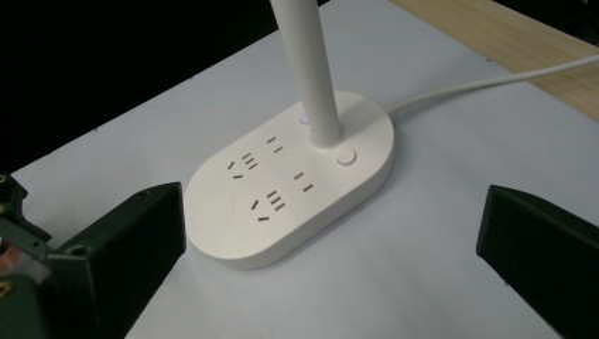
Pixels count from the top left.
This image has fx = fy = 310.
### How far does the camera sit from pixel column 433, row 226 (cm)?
21.9 cm

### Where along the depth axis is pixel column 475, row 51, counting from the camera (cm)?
30.0 cm

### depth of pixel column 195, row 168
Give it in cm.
30.1 cm

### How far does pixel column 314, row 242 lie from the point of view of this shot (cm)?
23.4 cm

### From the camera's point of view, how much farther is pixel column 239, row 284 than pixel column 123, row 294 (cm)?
16.4 cm

